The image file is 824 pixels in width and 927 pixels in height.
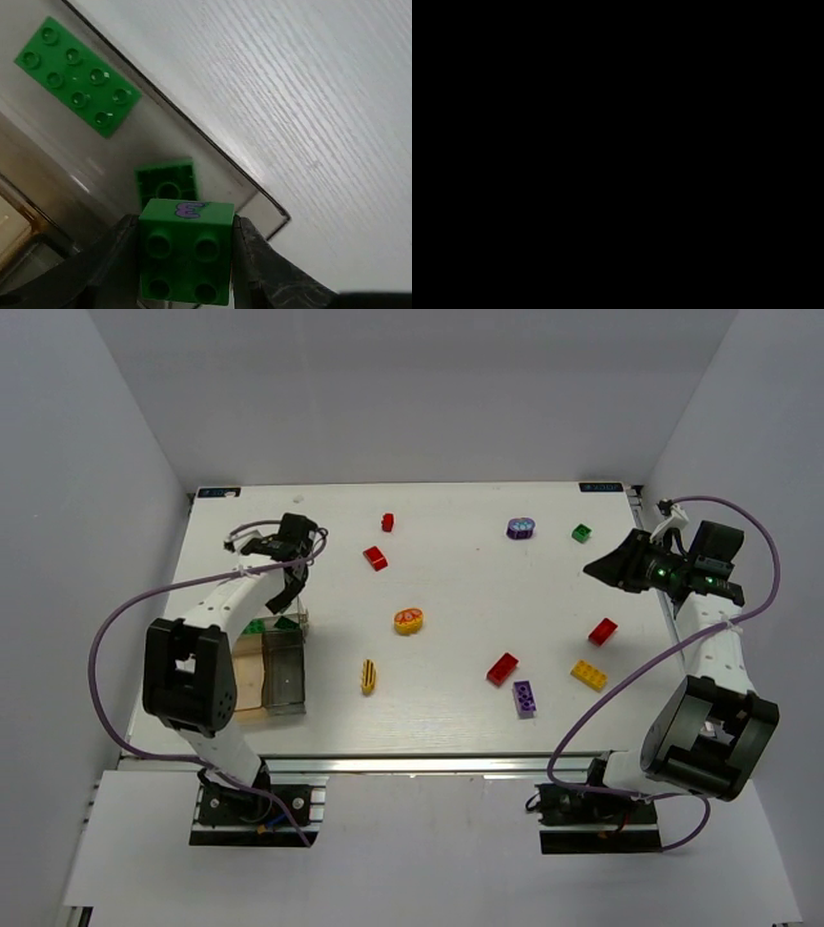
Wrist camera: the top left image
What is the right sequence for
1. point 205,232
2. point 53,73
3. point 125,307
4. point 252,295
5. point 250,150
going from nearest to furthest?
point 252,295 → point 125,307 → point 205,232 → point 53,73 → point 250,150

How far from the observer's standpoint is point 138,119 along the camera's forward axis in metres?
0.237

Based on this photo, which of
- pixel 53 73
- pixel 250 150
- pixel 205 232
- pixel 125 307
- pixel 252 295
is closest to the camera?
pixel 252 295

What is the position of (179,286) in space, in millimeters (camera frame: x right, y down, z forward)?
(-9, 45, 138)

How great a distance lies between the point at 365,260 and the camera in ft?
0.825

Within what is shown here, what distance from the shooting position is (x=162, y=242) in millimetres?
136

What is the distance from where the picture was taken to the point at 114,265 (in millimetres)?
99

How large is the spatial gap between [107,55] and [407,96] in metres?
0.172

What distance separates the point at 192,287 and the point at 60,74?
140 millimetres

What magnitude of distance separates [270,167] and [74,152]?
11.5 centimetres

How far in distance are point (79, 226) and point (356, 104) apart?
16.7 cm

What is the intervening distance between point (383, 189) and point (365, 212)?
17mm

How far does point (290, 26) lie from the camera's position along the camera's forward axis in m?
0.233

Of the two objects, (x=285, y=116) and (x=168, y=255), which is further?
(x=285, y=116)

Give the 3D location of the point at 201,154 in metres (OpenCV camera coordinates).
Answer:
(-0.003, 0.000, 0.240)

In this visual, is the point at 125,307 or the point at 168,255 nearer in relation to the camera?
the point at 125,307

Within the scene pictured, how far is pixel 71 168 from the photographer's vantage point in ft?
0.787

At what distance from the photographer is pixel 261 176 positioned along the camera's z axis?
24.4 centimetres

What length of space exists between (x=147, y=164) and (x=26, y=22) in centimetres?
10.2

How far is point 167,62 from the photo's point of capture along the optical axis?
0.234 metres

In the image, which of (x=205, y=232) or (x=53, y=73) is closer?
(x=205, y=232)

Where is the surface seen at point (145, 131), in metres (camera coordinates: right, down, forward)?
(-0.035, -0.013, 0.238)

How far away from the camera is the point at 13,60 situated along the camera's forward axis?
0.722 ft
